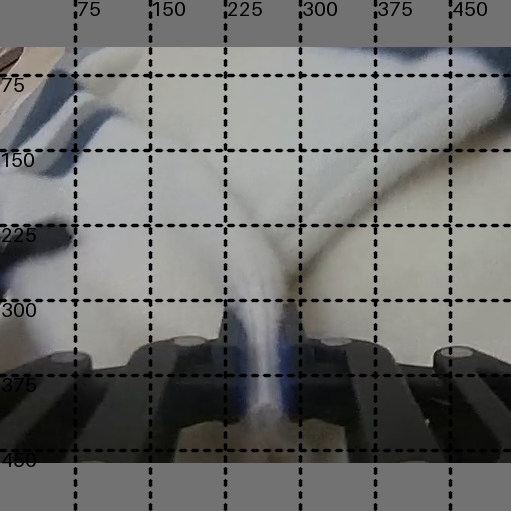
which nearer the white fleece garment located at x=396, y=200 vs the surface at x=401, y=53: white fleece garment located at x=396, y=200
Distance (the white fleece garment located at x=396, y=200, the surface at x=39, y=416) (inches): 5.7
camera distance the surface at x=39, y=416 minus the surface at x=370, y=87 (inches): -5.8
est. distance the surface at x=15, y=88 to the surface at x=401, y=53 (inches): 29.2
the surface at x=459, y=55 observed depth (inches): 7.6
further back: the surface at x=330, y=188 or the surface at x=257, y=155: surface at x=257, y=155
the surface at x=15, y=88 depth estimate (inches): 31.2
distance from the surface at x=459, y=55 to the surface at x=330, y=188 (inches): 2.9
